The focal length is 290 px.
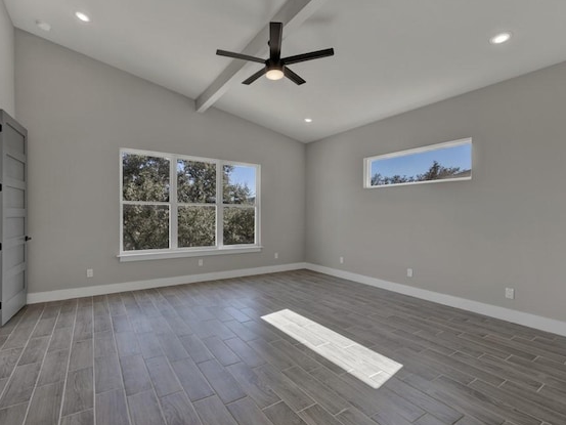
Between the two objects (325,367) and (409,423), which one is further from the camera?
(325,367)

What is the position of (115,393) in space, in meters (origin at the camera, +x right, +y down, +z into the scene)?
(-1.19, 1.28, 1.99)

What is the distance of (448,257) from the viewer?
4213 millimetres

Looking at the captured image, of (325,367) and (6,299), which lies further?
(6,299)

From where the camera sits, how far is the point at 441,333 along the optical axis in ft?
10.5

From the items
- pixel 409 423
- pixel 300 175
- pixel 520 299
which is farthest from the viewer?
pixel 300 175

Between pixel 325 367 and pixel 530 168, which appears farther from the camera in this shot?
pixel 530 168

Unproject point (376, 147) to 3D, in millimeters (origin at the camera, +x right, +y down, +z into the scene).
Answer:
(1661, -1154, 5258)

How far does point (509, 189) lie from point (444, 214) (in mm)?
818

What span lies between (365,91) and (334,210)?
251cm

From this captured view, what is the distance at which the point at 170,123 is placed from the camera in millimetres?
4993

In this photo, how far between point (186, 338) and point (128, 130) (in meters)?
3.46

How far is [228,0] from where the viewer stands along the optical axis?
287 centimetres

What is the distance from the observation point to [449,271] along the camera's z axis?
419 cm

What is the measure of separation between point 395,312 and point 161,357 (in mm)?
2869

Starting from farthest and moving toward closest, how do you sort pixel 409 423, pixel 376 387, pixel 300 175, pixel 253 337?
1. pixel 300 175
2. pixel 253 337
3. pixel 376 387
4. pixel 409 423

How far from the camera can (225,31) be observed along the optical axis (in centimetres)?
331

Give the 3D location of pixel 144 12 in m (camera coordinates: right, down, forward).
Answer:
(-1.54, -2.22, 3.19)

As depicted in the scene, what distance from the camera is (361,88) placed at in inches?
163

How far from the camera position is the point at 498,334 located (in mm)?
3213

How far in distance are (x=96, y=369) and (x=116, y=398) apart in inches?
20.5

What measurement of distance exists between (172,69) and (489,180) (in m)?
4.68

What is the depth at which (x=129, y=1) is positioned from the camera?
10.0ft
